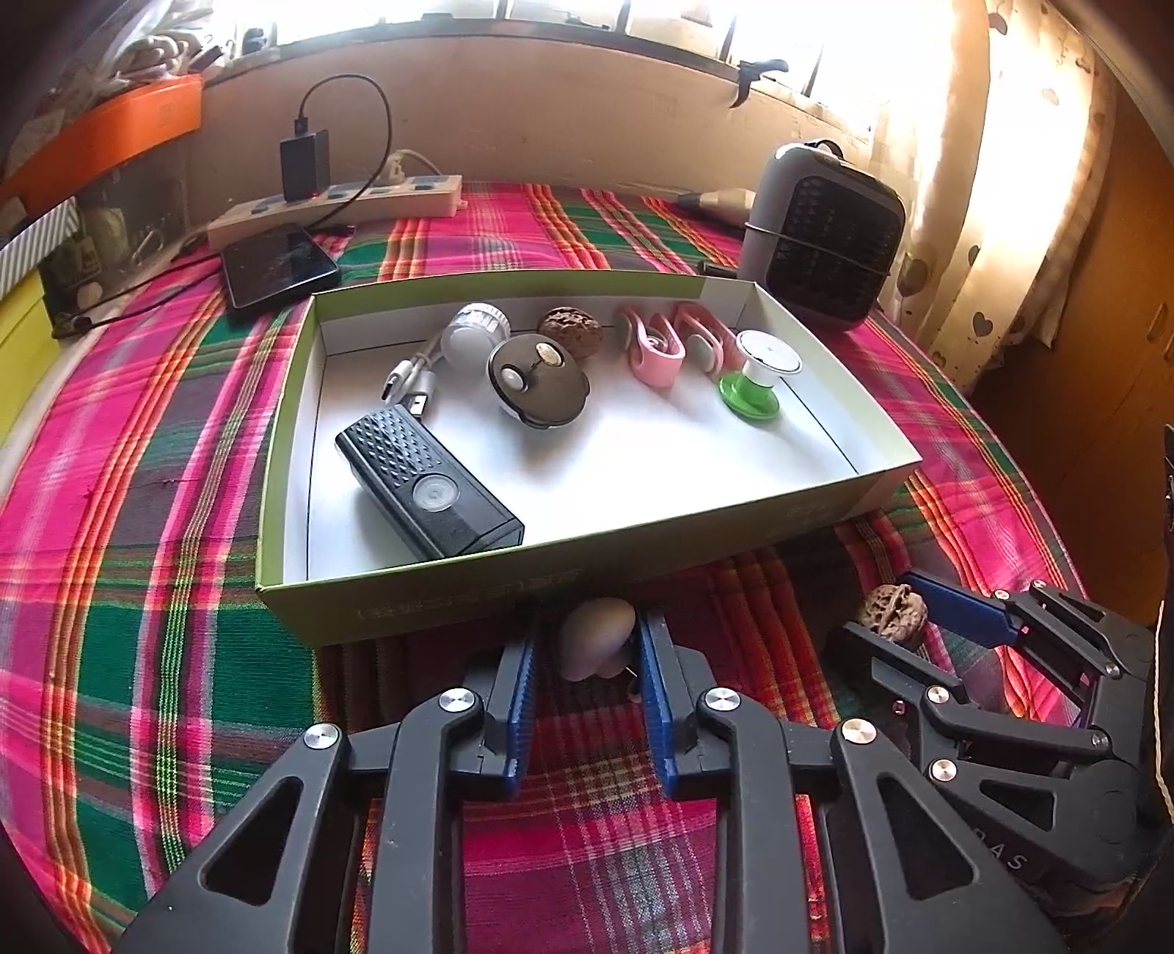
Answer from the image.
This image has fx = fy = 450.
how wide would u say the grey mushroom-shaped knob at pixel (x=593, y=637) is
18 mm
Which has more distance from the camera: the dark round case at pixel (x=537, y=382) or the green box at pixel (x=439, y=599)?
(A) the green box (B) the dark round case
B
So how far is the green-based spool at pixel (x=753, y=374) from the black speaker-like block at pixel (x=430, y=483)?
(A) 150 mm (B) 329 mm (C) 722 mm
A
How much distance lies between the green box at pixel (x=439, y=599) and the grey mushroom-shaped knob at pixel (x=593, y=637), point to point?
(A) 128 mm (B) 71 mm (C) 22 mm (D) 39 mm
D
